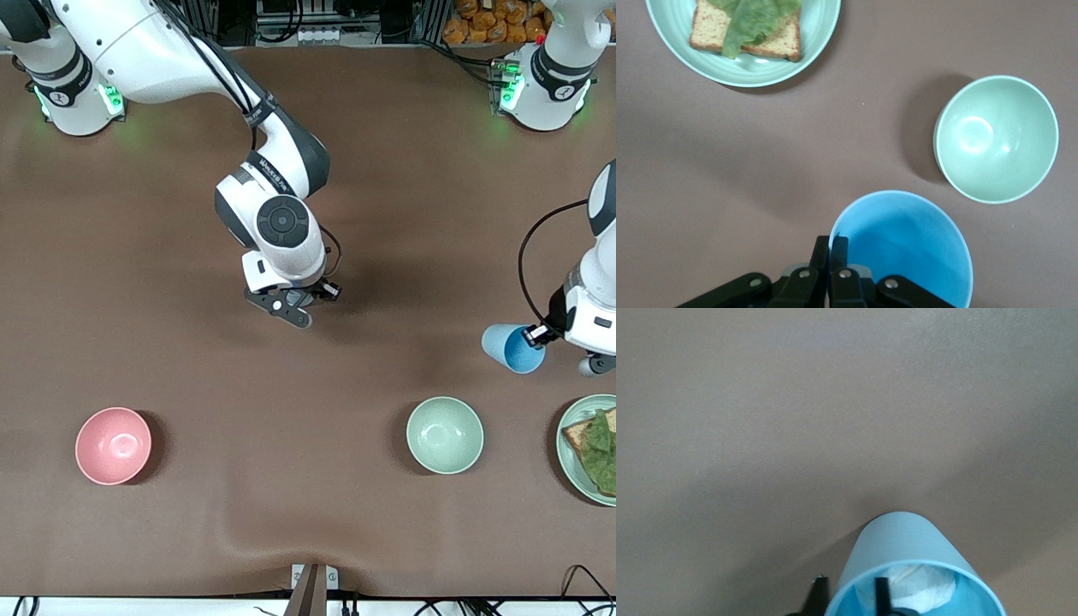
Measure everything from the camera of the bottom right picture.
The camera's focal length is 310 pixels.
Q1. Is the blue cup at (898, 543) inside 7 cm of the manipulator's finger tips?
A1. Yes.

